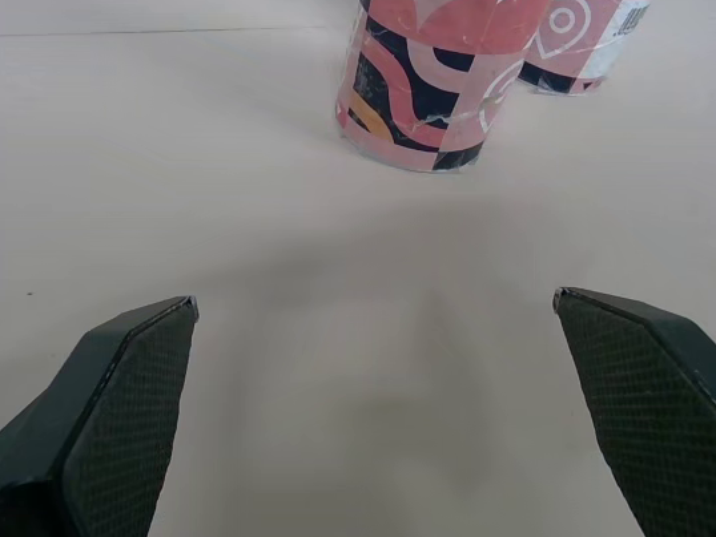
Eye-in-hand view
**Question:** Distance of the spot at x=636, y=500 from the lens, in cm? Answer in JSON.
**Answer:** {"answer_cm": 7.8}

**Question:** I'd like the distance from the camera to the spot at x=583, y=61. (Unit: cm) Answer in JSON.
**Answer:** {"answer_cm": 25.9}

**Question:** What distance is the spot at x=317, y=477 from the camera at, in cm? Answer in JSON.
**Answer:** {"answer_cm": 11.0}

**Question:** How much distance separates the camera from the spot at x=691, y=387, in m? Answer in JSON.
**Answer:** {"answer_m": 0.067}

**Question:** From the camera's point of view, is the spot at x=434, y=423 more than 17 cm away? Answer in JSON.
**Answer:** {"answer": false}

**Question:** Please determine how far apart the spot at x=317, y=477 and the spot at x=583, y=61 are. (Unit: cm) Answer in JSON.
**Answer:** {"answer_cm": 24.2}

